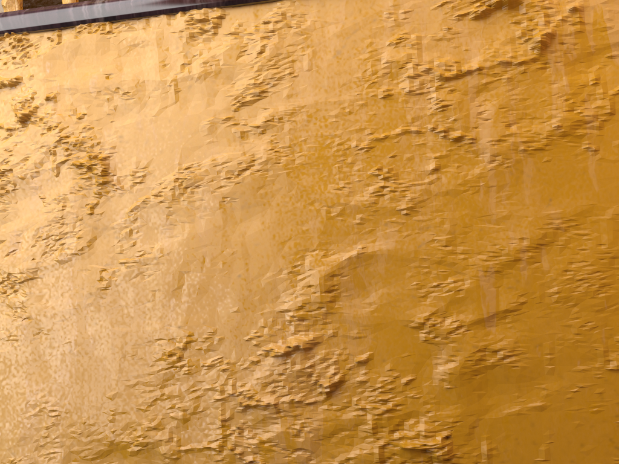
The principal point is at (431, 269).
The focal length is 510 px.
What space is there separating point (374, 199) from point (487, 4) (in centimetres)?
42

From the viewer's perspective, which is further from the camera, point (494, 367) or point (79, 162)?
point (79, 162)

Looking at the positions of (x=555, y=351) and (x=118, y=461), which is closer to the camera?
(x=555, y=351)

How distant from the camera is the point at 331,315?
0.98m

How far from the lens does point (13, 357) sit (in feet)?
3.41

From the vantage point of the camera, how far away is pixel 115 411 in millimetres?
1019

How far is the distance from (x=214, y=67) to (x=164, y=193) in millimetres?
265

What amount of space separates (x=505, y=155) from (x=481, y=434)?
52cm

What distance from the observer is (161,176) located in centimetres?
102

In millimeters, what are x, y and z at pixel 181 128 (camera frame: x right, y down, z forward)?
(-504, -278, 1021)

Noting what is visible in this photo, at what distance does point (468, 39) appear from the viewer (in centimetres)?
98

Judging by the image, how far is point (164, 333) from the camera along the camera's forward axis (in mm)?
1011

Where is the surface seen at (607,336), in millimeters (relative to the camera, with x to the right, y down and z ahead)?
(320, 124, 939)

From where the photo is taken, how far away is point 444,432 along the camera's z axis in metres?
0.95

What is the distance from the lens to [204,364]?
1.00m

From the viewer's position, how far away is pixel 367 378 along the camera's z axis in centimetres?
97

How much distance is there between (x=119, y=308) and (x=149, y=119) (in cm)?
38

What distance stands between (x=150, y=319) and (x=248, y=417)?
10.9 inches

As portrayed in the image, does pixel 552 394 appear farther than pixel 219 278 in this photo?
No

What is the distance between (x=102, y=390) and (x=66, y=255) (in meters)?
0.28

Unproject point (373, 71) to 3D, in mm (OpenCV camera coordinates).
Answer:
(-122, -378, 987)
